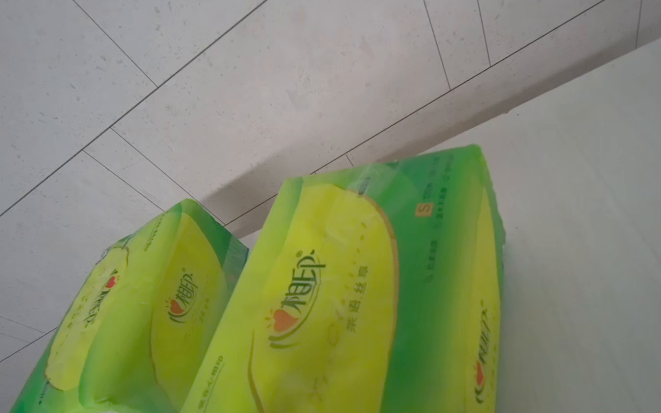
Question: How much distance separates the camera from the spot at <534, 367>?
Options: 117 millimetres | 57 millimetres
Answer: 117 millimetres

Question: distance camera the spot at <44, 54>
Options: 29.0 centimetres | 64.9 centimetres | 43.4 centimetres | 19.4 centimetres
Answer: 29.0 centimetres

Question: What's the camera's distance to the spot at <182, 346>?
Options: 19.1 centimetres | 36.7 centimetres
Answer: 19.1 centimetres

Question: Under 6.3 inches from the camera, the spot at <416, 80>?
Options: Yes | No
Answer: No

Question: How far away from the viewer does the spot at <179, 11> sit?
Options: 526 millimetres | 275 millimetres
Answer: 275 millimetres

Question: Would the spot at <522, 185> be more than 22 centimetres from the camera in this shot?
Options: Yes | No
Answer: No

